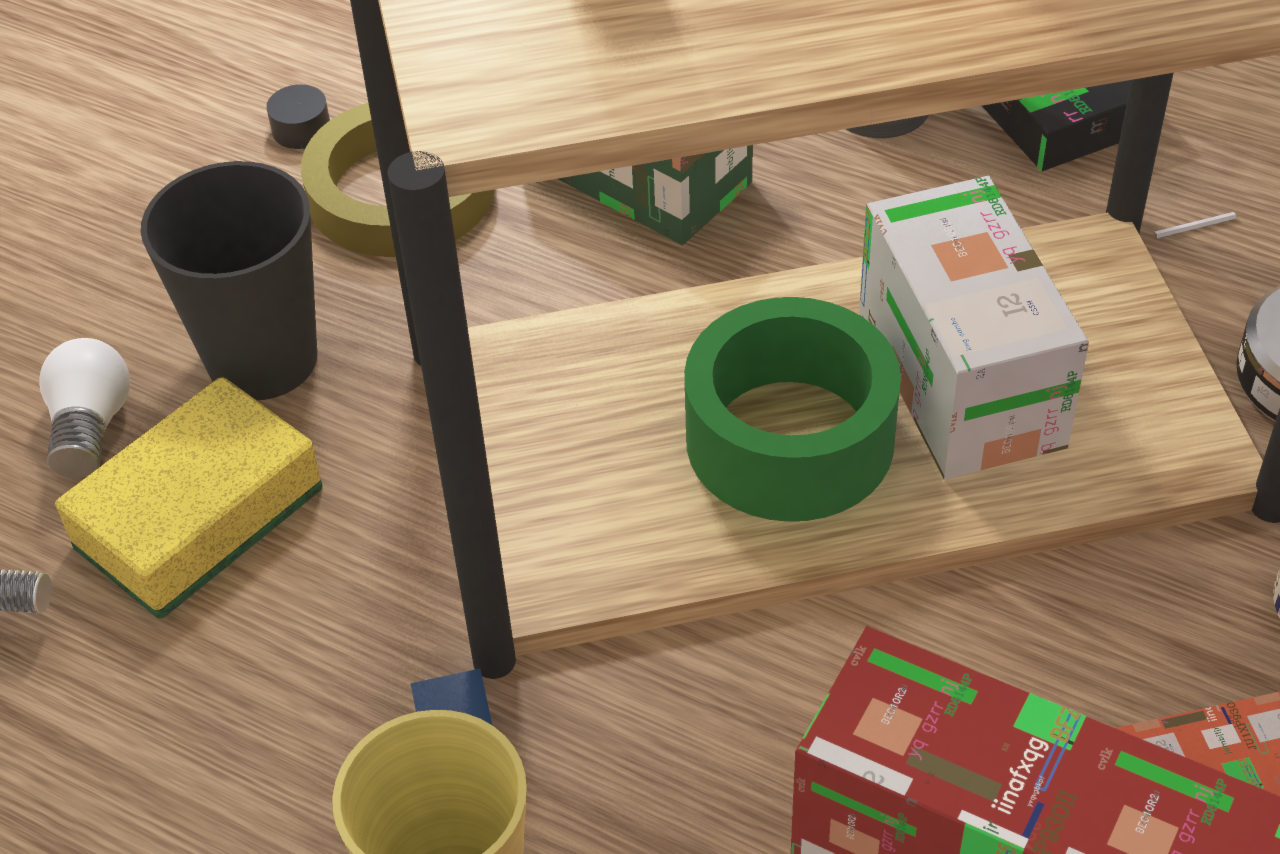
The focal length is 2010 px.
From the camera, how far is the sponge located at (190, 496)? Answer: 95.6 cm
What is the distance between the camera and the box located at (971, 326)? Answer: 93.3 cm
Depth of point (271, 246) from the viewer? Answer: 104.1 cm
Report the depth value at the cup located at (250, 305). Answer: 97.9 cm
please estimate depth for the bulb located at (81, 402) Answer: 99.9 cm
